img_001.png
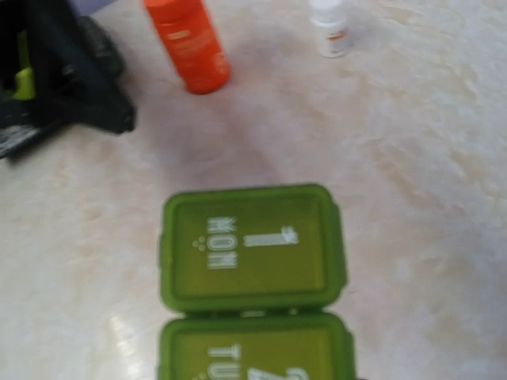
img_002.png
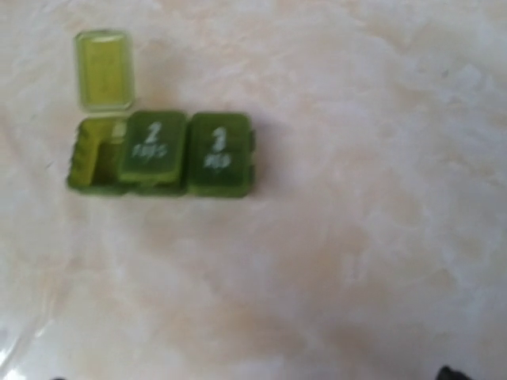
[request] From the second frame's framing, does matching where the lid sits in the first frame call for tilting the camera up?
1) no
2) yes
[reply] 2
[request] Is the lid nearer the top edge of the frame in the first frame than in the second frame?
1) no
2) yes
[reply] 1
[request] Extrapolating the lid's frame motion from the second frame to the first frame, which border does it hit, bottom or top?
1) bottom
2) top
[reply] 1
